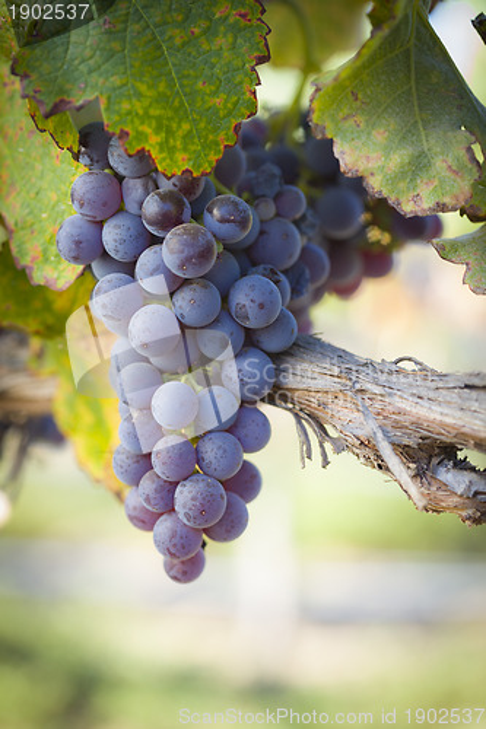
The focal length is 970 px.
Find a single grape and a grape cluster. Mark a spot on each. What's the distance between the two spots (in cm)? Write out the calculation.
Single grape: at (200, 500), depth ~ 24.2 cm
Grape cluster: at (210, 312), depth ~ 24.1 cm
Difference across the image ~ 4.7 cm
Depth difference = 24.2 - 24.1 = 0.1 cm
Distance = sqrt(difference across the image**2 + depth difference**2) = sqrt(4.7**2 + 0.1**2) = 4.7 cm
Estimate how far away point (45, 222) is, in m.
0.270
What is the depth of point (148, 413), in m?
0.251
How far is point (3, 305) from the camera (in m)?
0.315
